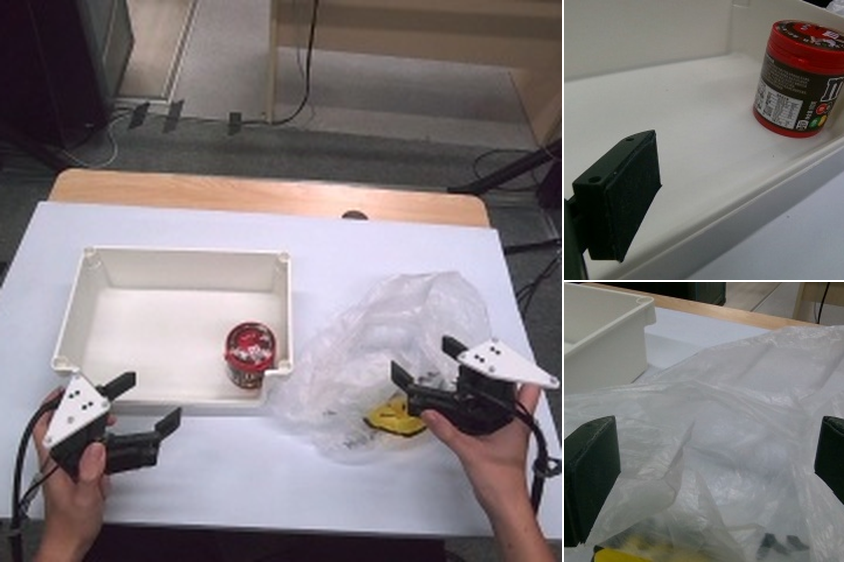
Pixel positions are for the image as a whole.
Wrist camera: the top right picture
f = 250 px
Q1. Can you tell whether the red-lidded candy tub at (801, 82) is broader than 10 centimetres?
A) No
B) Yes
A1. A)

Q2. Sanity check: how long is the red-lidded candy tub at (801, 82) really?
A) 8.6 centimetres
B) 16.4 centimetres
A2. A)

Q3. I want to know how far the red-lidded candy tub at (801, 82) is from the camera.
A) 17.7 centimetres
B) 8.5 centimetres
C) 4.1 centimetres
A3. A)

